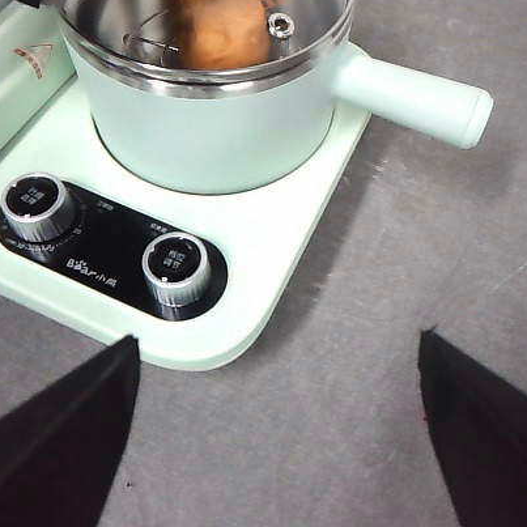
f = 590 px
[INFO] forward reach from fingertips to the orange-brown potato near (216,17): 219 millimetres
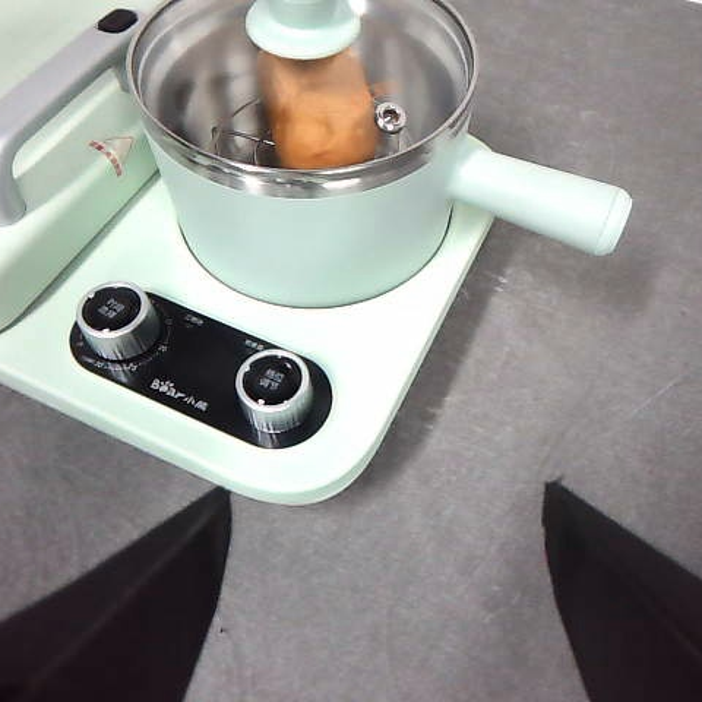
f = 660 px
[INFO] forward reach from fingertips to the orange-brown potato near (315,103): 218 millimetres
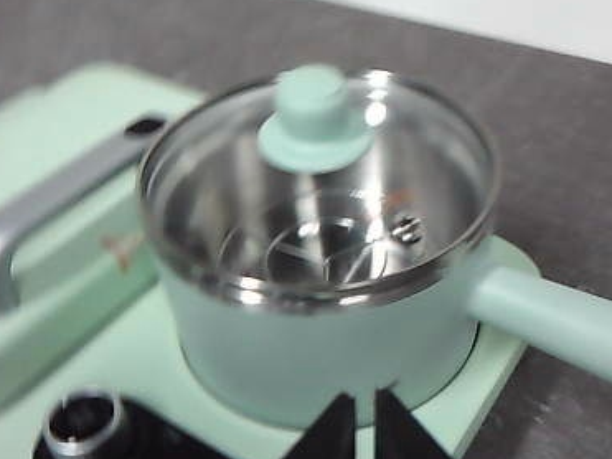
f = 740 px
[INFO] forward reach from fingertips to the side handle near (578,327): 158 millimetres
